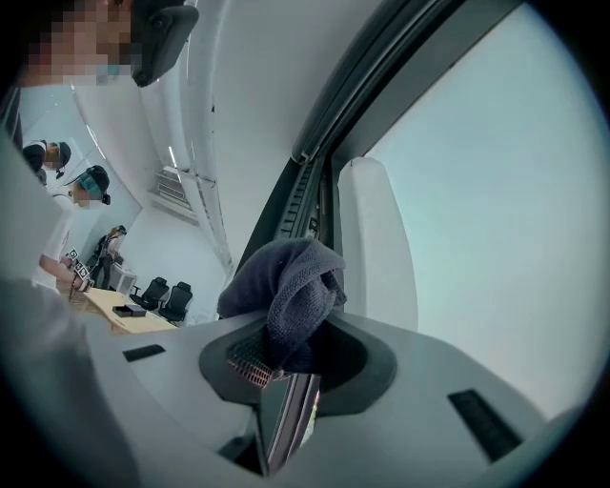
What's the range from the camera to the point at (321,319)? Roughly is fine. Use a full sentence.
The depth of the point at (321,319) is 8 centimeters.
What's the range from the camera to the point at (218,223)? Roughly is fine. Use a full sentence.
The depth of the point at (218,223) is 127 centimeters.
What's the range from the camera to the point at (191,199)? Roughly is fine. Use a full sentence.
The depth of the point at (191,199) is 102 centimeters.
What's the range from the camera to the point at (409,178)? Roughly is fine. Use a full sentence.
The depth of the point at (409,178) is 15 centimeters.
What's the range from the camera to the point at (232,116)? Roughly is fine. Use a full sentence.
The depth of the point at (232,116) is 28 centimeters.
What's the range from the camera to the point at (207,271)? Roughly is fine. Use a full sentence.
The depth of the point at (207,271) is 263 centimeters.
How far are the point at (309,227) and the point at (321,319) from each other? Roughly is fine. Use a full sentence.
The actual distance between the point at (309,227) and the point at (321,319) is close to 12 centimeters.
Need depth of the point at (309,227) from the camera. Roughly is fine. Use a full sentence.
The point at (309,227) lies at roughly 19 centimeters from the camera.
